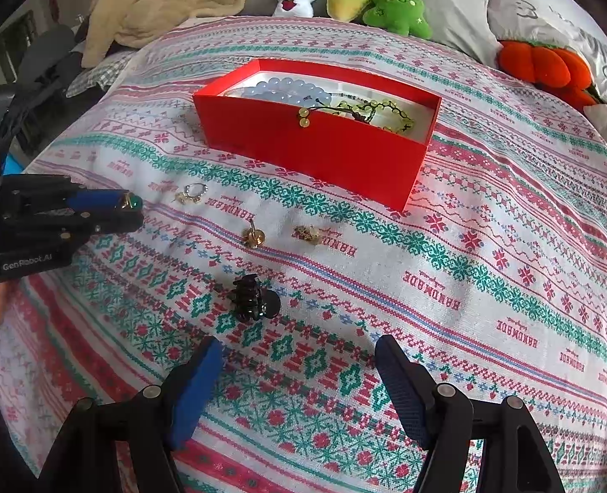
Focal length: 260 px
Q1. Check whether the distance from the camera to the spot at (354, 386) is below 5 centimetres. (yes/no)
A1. No

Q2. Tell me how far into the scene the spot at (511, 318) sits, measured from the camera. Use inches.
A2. Approx. 4.9 inches

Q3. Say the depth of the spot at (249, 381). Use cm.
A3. Approx. 10.5 centimetres

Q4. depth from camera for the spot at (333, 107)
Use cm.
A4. Approx. 18.2 centimetres

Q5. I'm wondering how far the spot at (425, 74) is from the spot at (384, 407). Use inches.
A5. Approx. 16.0 inches

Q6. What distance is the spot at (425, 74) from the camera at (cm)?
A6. Approx. 28.9 centimetres

